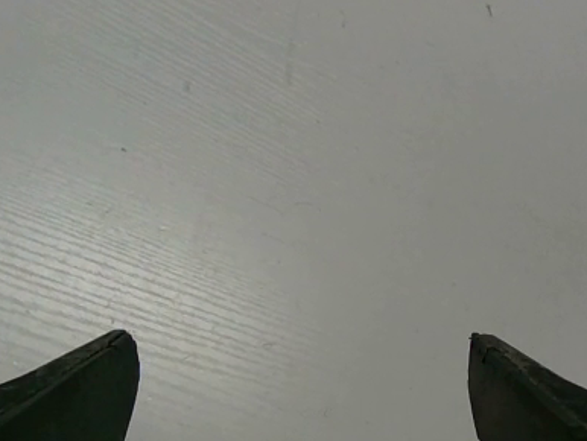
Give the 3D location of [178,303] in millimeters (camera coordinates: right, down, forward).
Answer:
(-57, 41, 296)

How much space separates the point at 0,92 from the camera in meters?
0.287

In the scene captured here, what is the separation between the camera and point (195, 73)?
334 mm

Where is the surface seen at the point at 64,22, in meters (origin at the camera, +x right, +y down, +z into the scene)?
(-0.113, -0.097, 0.310)

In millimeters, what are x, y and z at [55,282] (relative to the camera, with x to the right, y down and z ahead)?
(-108, 28, 274)

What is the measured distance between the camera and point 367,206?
0.363m

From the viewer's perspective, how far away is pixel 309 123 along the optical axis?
36.0cm

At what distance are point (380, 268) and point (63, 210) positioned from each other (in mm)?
178

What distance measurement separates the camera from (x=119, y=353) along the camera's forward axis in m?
0.137

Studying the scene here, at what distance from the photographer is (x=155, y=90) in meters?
0.322

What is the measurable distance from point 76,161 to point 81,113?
0.083 ft

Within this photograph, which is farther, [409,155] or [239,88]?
[409,155]

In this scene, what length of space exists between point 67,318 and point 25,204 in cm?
5.5

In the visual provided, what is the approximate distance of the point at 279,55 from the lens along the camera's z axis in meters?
0.363

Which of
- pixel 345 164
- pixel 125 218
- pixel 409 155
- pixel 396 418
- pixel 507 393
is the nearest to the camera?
pixel 507 393

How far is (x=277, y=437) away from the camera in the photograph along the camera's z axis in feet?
0.981

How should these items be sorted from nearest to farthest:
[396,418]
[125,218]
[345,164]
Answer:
[125,218], [396,418], [345,164]

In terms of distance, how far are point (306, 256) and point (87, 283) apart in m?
0.117

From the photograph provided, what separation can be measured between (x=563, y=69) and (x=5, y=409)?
499mm

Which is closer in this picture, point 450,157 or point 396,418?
point 396,418

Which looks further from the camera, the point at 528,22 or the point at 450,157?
the point at 528,22

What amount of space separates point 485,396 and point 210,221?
0.210 m

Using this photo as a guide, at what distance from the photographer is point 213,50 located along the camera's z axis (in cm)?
34.3
